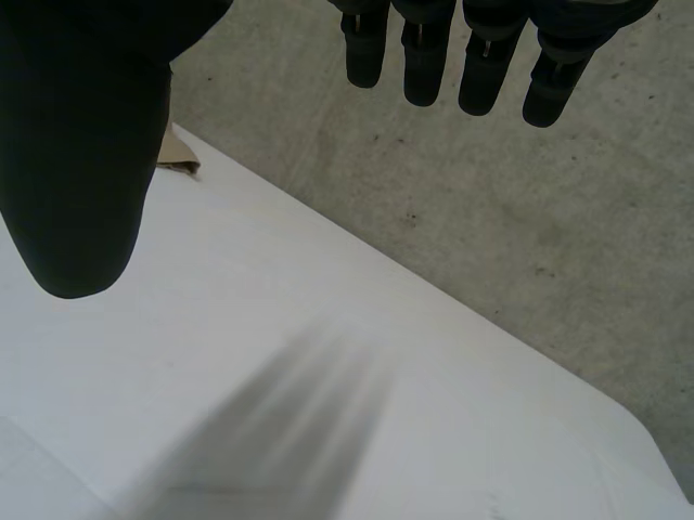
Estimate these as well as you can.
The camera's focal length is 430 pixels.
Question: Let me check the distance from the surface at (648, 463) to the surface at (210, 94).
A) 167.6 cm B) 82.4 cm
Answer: B) 82.4 cm

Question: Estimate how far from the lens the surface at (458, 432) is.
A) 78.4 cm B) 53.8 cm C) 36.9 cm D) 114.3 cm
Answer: C) 36.9 cm

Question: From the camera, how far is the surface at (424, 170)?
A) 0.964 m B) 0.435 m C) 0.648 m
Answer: C) 0.648 m

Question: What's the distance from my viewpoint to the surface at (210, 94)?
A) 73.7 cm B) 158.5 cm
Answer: A) 73.7 cm

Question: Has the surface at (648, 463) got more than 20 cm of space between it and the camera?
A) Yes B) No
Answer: A) Yes

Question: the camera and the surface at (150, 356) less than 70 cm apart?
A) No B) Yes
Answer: B) Yes

